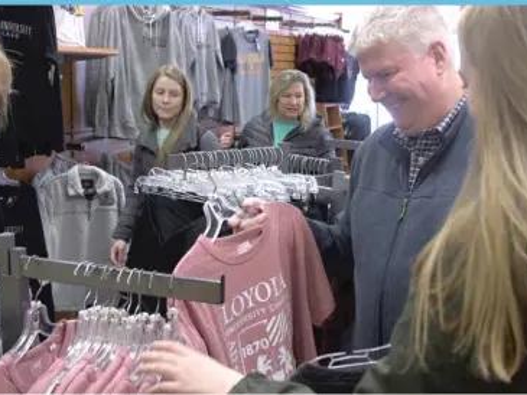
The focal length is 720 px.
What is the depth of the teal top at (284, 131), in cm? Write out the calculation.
Endpoints: (272, 125), (298, 125)
Actual size ≈ 8.5 cm
Apparent size = 298 − 272 = 26 px
Depth = focal length × actual size / apparent size = 720 × 8.5 / 26 = 235.4 cm
